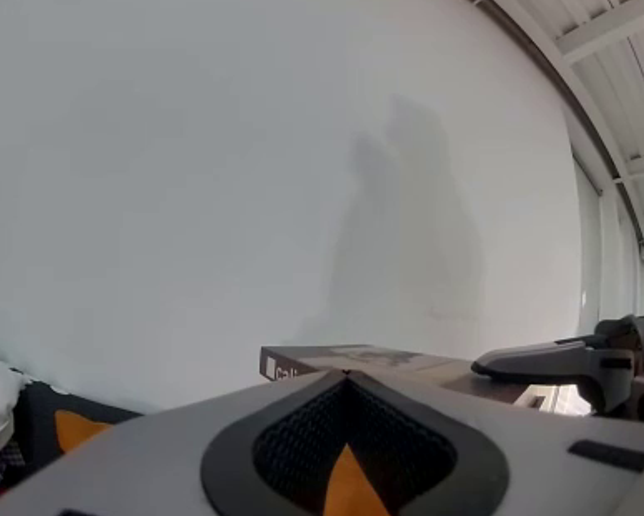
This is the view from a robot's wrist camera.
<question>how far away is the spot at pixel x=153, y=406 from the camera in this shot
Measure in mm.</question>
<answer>roughly 376 mm</answer>
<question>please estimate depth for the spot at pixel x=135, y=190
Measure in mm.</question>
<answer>roughly 401 mm</answer>
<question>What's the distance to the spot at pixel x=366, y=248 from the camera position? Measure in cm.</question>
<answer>roughly 54.4 cm</answer>
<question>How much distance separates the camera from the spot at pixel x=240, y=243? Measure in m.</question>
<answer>roughly 0.459 m</answer>
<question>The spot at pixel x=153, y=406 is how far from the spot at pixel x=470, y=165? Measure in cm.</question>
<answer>roughly 101.1 cm</answer>
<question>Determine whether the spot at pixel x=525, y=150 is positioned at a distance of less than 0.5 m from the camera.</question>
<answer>no</answer>
